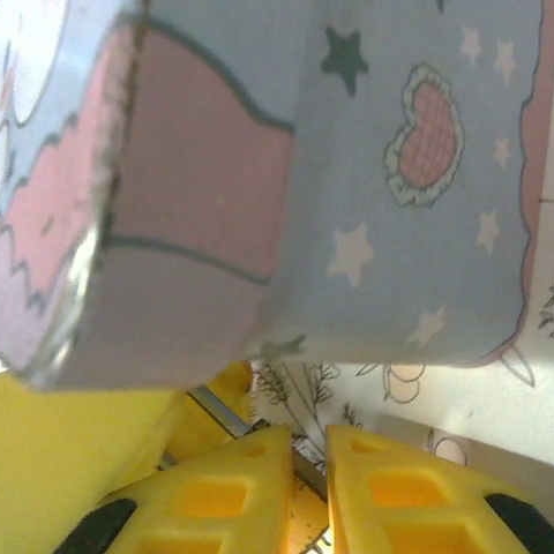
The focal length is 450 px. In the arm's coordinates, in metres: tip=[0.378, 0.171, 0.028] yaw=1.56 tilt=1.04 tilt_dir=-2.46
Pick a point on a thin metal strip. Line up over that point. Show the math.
Thin metal strip: at (301, 471)
Spot straight below the gripper: (308, 448)
Error right in the picture ≈ -0.001 m
Error up in the picture ≈ -0.005 m
Picture right, in the arm's axes = (cos(yaw), sin(yaw)) = (cos(1.56), sin(1.56)) = (0.011, 1.000)
Picture up, in the arm's axes = (-sin(yaw), cos(yaw)) = (-1.000, 0.011)
Move = error right × picture right + error up × picture up = -0.001 × (0.011, 1.000) + (-0.005) × (-1.000, 0.011) = (0.005, -0.001) m
New position = tip + move = (0.378, 0.171) + (0.005, -0.001) = (0.383, 0.170) m
Length of the move = √(0.005² + (-0.001)²) = 0.005 m
Lined up already (within 0.02 m)? 0.005 < 0.02, so yes
